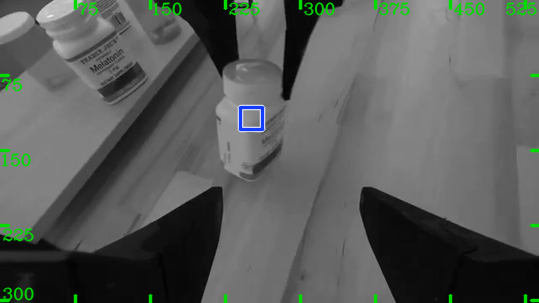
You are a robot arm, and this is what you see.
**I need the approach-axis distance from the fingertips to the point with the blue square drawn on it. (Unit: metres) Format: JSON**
{"result_m": 0.081}

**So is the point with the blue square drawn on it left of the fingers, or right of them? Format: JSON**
{"result": "left"}

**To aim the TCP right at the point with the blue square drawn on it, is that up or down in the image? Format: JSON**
{"result": "up"}

